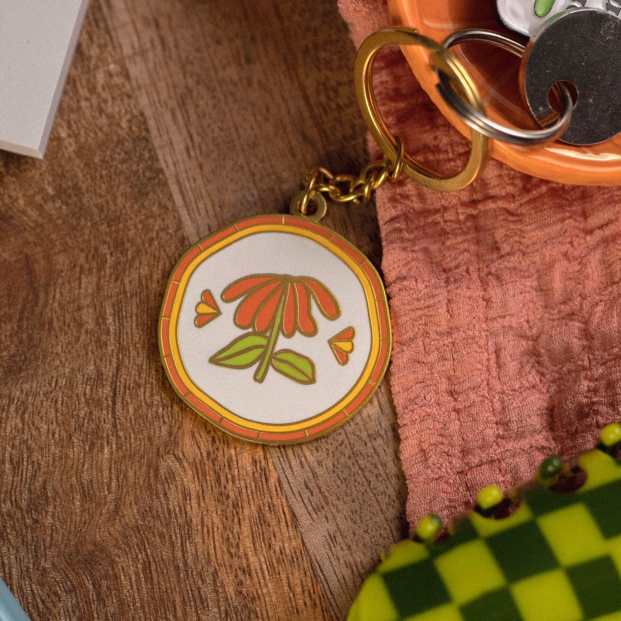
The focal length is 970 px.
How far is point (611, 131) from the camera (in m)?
0.16
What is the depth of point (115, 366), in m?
0.17
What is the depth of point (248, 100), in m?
0.18
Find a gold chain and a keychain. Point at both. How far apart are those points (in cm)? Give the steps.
Gold chain: at (347, 182), depth ≈ 17.6 cm
Keychain: at (294, 295), depth ≈ 16.8 cm
Gap in the image plane ≈ 2.3 cm
Depth gap = 17.6 − 16.8 = 0.8 cm
Distance = √(gap in the image plane² + depth gap²) = √(2.3² + 0.8²) = 2.4 cm
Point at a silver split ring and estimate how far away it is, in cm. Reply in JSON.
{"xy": [490, 124], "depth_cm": 14.7}
